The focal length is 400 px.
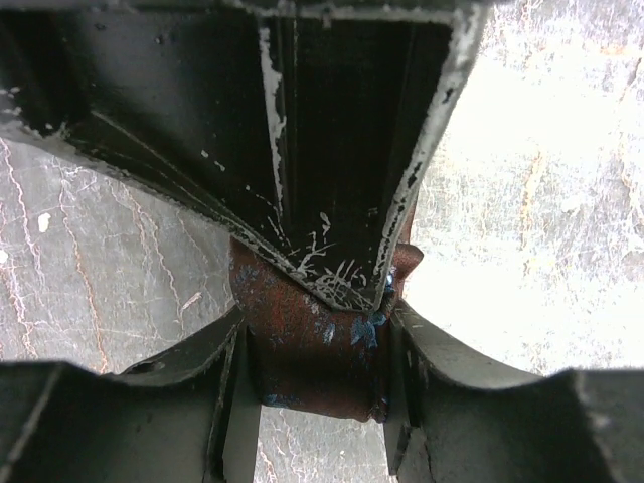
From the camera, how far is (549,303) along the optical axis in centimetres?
15.3

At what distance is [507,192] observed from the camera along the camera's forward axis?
0.476 feet

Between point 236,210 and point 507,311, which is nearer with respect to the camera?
point 236,210

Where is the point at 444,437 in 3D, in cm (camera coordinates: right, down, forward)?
(1.9, 3.1, 6.3)

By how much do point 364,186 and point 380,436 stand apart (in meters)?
0.133

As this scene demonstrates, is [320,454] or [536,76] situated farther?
[320,454]

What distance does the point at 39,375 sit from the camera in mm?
34

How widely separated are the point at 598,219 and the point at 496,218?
3.8cm

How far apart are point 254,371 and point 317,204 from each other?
0.190 feet

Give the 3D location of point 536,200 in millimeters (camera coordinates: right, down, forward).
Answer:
(77, -16, 145)

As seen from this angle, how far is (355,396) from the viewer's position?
11.2 centimetres

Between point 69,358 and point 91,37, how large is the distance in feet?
0.513

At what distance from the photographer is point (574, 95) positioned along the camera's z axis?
5.41 inches

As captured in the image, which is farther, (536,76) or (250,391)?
(536,76)

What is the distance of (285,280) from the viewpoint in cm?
10.7

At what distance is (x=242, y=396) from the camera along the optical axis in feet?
0.316

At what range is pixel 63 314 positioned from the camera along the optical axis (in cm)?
16.4
